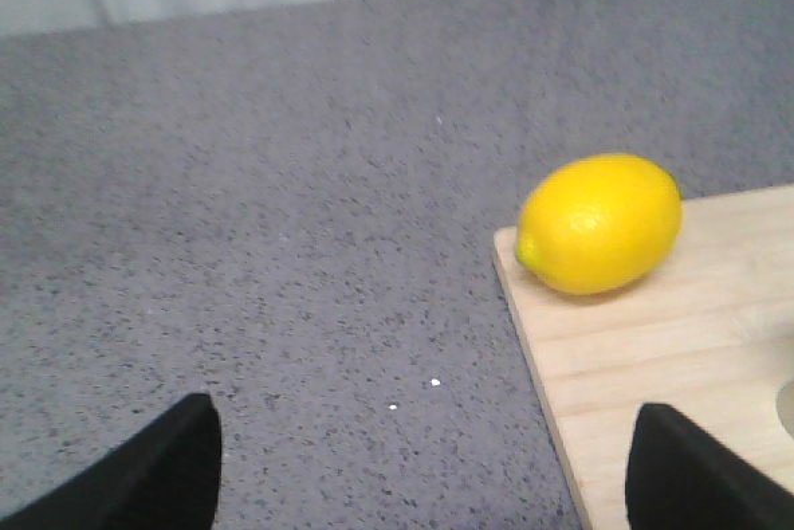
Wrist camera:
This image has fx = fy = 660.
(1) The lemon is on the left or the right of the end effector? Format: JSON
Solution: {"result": "right"}
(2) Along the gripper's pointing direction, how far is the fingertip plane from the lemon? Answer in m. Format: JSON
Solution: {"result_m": 0.185}
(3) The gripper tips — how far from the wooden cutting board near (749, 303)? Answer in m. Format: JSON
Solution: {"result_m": 0.271}
